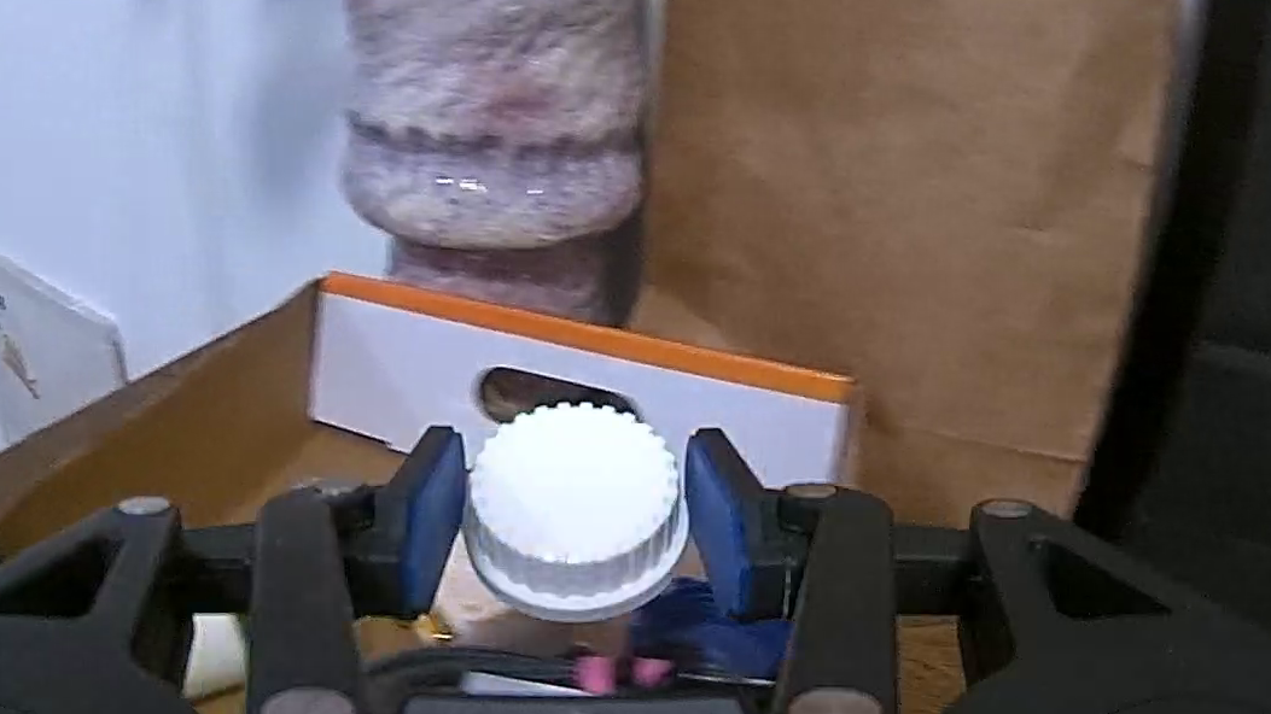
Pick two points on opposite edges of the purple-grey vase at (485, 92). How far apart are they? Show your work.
Physical span ≈ 12.0 cm
Opposite edges: (352, 91), (646, 95)
Span in pixels = √((646 - 352)² + (95 - 91)²) = 294 px
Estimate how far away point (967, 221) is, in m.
0.301
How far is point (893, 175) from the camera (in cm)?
31.4
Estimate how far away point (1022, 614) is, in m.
0.068
